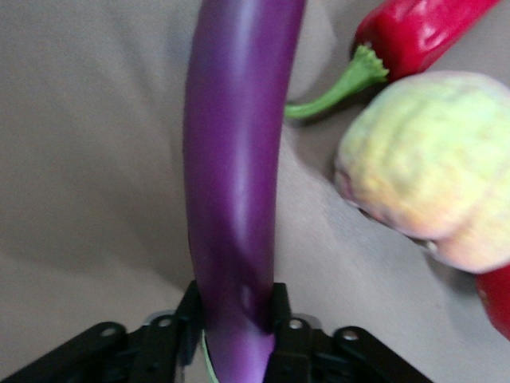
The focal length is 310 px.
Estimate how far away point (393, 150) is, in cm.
10.2
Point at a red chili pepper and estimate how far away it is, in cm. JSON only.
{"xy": [404, 35], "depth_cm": 11.1}
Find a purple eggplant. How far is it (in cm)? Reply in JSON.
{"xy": [245, 40], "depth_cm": 9.3}
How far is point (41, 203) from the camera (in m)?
0.145
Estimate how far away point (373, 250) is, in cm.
16.9
